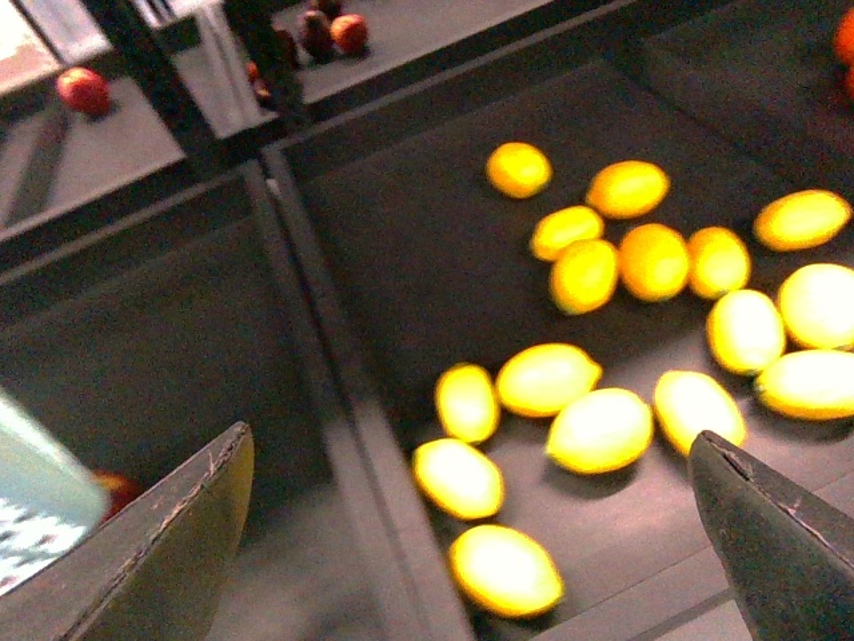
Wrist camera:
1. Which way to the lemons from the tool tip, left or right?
Right.
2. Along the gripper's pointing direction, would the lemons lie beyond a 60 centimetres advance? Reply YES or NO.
NO.
